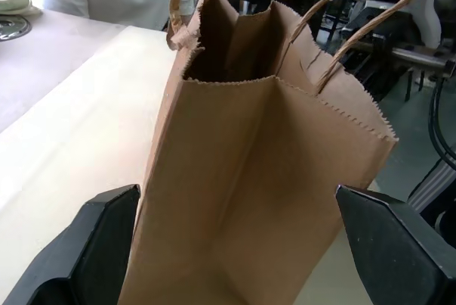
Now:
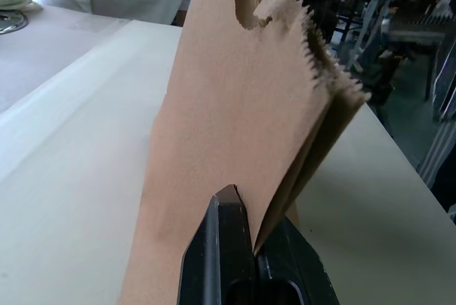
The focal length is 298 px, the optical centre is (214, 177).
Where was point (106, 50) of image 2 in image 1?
[105, 57]
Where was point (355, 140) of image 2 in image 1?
hidden
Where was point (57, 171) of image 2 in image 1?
[69, 168]
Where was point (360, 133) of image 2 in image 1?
hidden
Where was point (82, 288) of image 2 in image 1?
hidden
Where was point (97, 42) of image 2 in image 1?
[96, 48]
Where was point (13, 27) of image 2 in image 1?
[17, 33]
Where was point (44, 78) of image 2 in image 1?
[51, 84]
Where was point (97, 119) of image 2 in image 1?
[100, 124]
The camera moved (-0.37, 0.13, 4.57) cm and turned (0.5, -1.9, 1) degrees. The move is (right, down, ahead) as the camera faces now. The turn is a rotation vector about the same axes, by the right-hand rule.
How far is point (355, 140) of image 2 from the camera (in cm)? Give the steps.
In image 1: hidden, so can't triangulate
Depth ~ 30.0 cm
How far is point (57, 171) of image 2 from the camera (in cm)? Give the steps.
In image 1: (69, 168)
Lens distortion: small
Without the rotation = (69, 168) rotated by (-0.5, 1.9, -1) degrees = (81, 173)
Parallax in x = 81 - 57 = 24 px
Pixels from centre = 81 - 214 = -133 px
Depth = (focal length * move right - pixels from centre * move ahead) / parallax = (298 * (-0.37) - (-133) * 4.57) / 24 = (-110.26 - (-607.81)) / 24 = 497.55 / 24 = 20.7 cm
